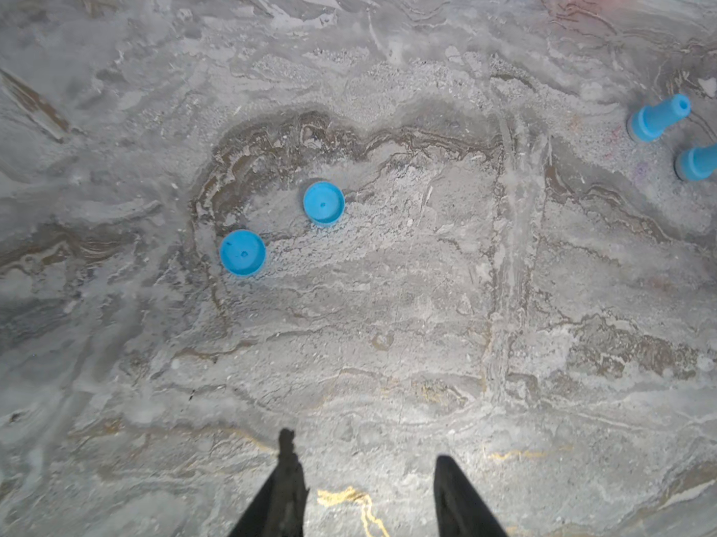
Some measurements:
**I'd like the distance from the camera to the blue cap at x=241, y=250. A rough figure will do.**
Approx. 8 inches.

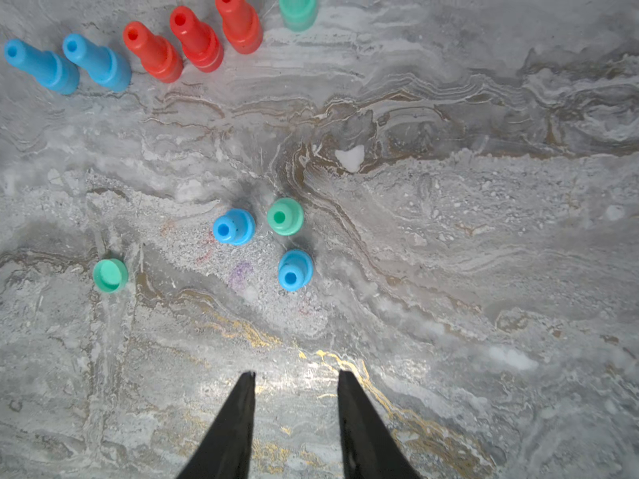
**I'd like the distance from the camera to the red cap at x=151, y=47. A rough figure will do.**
Approx. 7 inches.

